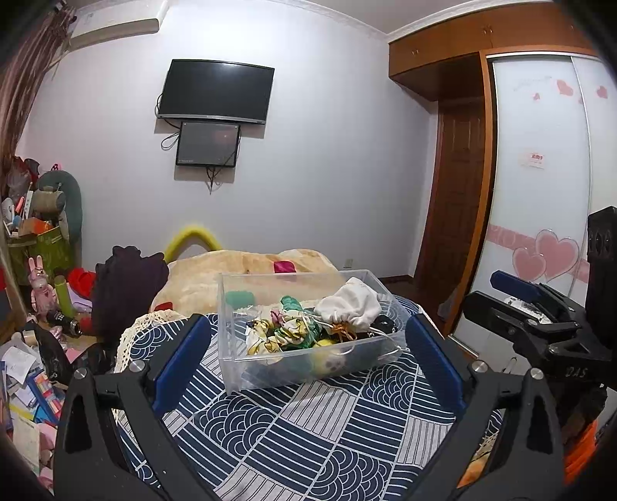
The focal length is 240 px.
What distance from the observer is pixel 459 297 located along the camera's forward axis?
127.8 centimetres

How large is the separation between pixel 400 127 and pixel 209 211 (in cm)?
182.9

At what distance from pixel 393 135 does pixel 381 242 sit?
1.032 m

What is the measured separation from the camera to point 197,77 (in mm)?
1104

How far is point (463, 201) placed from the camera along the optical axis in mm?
1814

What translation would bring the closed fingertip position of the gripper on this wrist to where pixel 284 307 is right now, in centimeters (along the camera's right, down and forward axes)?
(-3.4, 4.7, 19.4)

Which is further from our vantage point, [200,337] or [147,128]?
[147,128]

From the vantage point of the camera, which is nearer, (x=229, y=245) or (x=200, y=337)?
(x=200, y=337)

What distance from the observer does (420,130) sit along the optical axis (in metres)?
2.015

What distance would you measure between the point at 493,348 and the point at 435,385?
100.8cm

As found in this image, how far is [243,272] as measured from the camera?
81.6 centimetres

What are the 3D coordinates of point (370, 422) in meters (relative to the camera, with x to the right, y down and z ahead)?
(0.072, 0.205, 0.220)

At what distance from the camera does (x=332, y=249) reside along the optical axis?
2000 millimetres

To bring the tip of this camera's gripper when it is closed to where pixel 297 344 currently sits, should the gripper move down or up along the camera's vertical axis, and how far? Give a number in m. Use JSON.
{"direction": "down", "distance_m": 0.071}

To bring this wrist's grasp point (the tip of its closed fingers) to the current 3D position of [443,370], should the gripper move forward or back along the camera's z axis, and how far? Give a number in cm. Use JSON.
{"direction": "back", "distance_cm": 5.6}

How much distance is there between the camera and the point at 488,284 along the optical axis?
1.113 m

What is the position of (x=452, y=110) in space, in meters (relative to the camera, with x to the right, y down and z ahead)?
(1.470, -1.428, 1.796)

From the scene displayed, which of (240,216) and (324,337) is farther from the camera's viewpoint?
(240,216)

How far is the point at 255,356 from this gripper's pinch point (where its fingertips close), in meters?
0.125

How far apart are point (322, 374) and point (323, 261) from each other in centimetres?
78.3

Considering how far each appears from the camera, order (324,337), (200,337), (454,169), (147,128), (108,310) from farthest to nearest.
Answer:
(454,169) → (147,128) → (108,310) → (324,337) → (200,337)

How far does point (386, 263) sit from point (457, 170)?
1.197 metres

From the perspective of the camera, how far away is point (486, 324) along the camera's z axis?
107 millimetres

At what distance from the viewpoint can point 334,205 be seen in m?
1.879

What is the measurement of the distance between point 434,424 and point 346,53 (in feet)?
7.465

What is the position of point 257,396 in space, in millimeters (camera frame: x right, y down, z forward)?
(-61, 175, 239)

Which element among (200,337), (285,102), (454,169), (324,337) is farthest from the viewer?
(454,169)
